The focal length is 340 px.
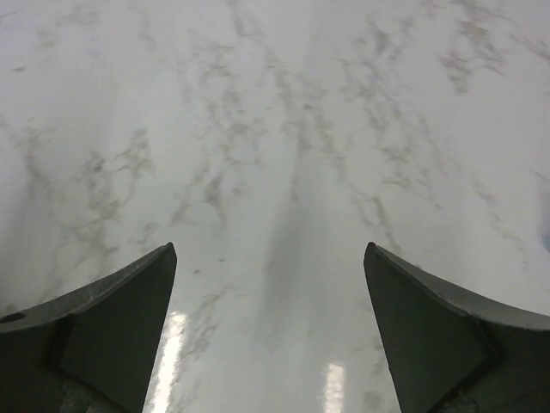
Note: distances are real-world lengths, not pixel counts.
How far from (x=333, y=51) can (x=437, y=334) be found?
12.80 inches

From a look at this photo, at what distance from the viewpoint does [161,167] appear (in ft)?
1.01

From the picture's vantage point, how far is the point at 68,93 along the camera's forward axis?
0.33 meters

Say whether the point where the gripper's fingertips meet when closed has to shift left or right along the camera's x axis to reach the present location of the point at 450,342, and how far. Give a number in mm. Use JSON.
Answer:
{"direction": "right", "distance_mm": 44}

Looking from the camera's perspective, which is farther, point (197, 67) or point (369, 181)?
point (197, 67)

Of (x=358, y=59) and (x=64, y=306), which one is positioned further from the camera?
(x=358, y=59)

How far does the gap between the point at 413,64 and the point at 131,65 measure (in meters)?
0.29

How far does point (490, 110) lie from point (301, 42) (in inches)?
7.88

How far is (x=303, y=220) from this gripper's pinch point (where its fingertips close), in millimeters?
149

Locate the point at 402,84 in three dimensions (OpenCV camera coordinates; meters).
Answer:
(0.129, -0.122, 0.334)

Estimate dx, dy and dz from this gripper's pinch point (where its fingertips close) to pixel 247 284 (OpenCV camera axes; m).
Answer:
(-0.020, 0.043, 0.131)

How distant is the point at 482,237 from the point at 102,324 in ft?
1.00

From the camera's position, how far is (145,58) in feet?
1.12

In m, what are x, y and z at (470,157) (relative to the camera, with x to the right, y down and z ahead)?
(0.184, -0.047, 0.312)

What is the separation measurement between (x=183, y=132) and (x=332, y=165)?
14.4 cm

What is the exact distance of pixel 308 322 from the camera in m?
0.27

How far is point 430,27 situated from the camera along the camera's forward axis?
35.4cm

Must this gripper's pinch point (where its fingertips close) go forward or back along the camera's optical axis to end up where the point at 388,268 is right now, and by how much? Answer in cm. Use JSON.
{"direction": "back", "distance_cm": 2.9}

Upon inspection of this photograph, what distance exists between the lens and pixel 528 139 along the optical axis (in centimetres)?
31.7

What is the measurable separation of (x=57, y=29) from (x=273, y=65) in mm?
235

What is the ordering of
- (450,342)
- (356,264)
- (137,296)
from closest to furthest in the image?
1. (450,342)
2. (137,296)
3. (356,264)

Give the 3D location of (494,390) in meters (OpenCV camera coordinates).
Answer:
(0.043, 0.036, 0.065)

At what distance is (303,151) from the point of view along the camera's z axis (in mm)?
313

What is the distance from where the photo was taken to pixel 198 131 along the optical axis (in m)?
0.32

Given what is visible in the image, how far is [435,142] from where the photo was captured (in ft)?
1.04

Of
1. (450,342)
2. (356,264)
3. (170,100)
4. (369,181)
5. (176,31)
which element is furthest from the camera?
(176,31)

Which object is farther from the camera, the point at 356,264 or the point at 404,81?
the point at 404,81
